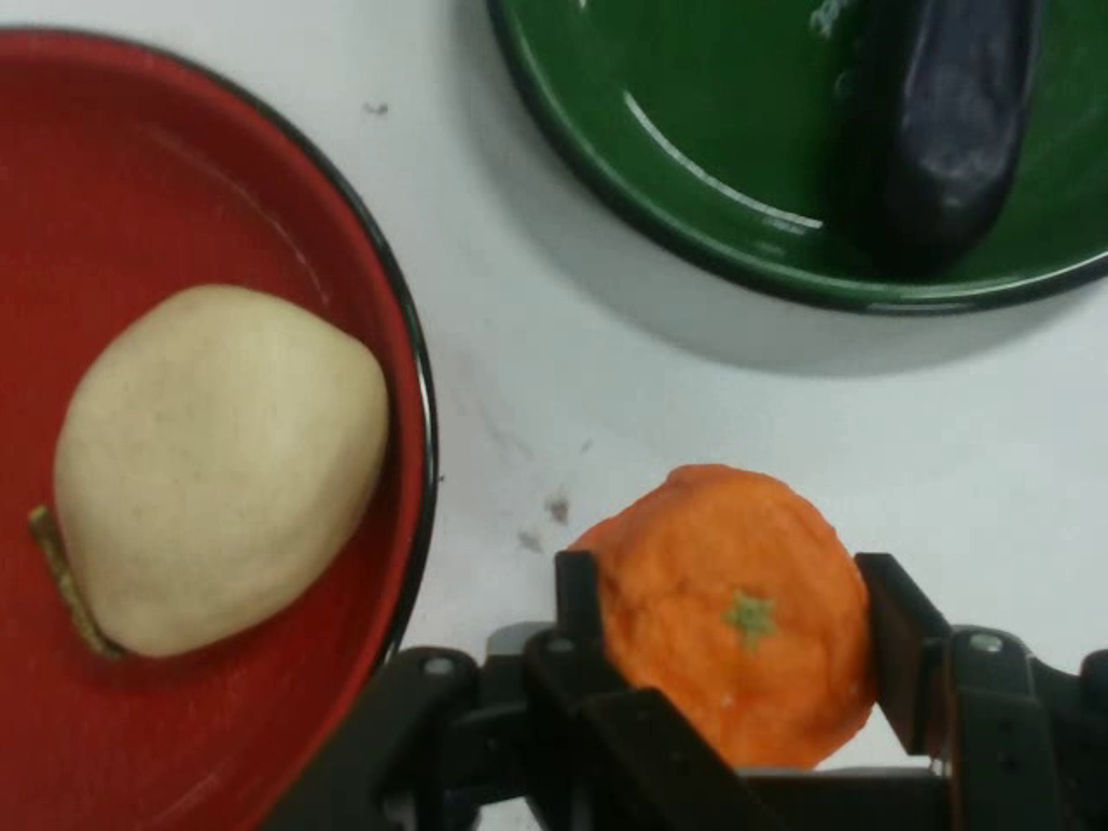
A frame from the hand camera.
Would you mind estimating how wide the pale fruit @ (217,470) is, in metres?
0.07 metres.
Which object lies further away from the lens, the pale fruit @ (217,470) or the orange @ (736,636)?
The pale fruit.
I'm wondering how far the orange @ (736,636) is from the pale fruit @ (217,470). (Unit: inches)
5 inches.
